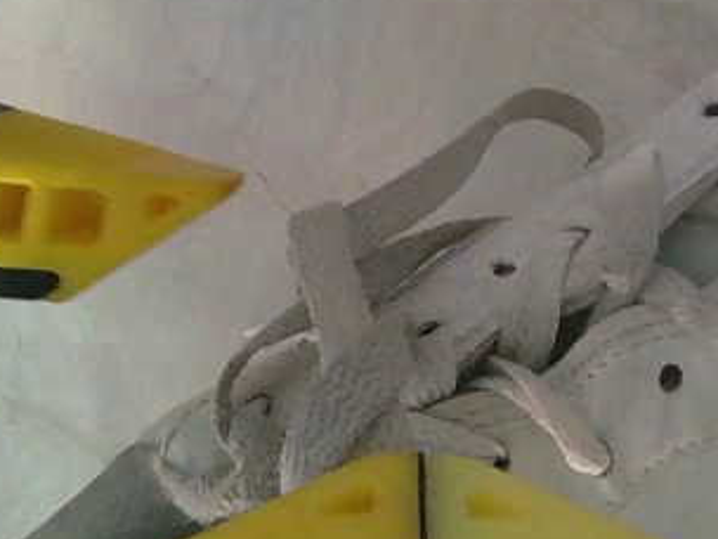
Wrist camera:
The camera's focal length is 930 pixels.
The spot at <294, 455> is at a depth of 124 millimetres.
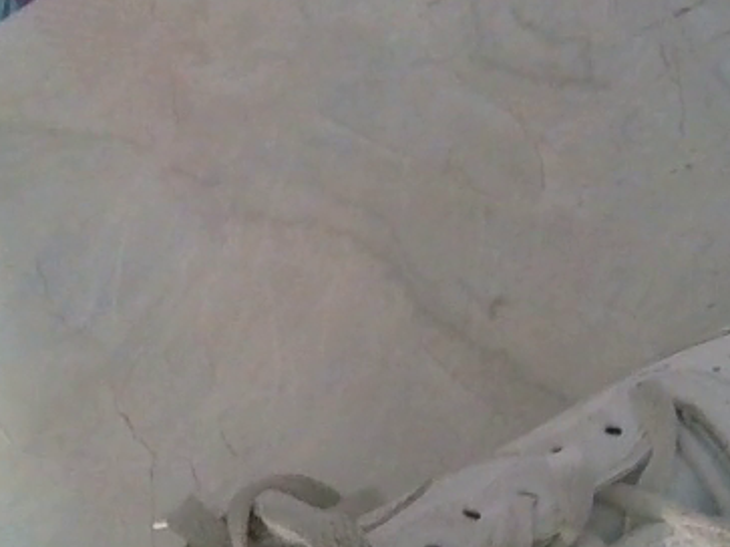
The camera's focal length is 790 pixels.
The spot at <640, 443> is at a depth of 170 millimetres.
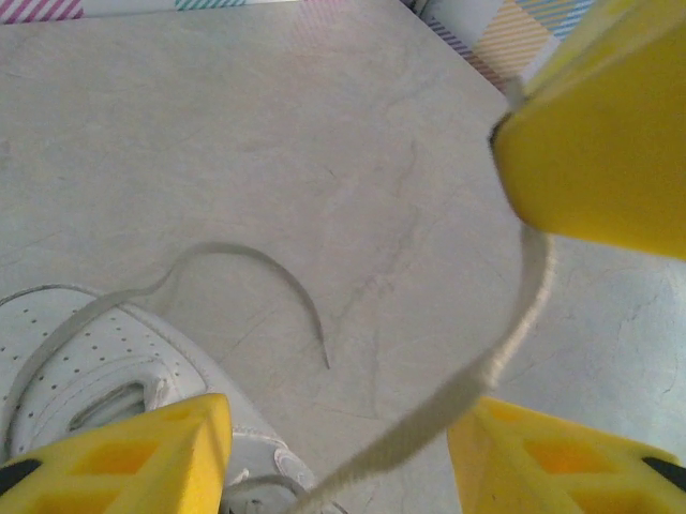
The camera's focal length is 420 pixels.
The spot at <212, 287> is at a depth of 276 millimetres.
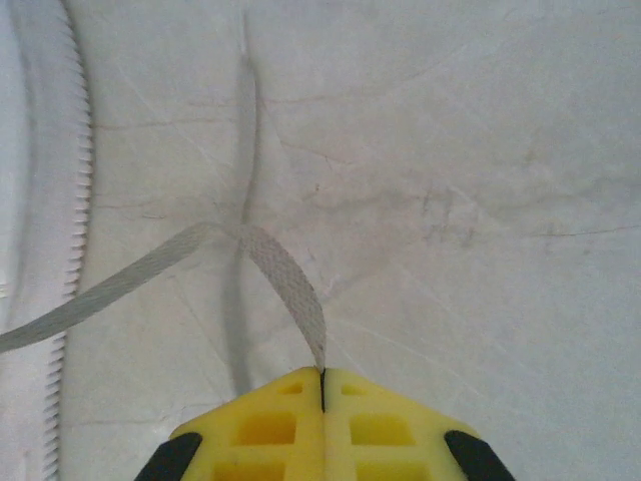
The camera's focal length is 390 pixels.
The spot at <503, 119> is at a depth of 139 millimetres.
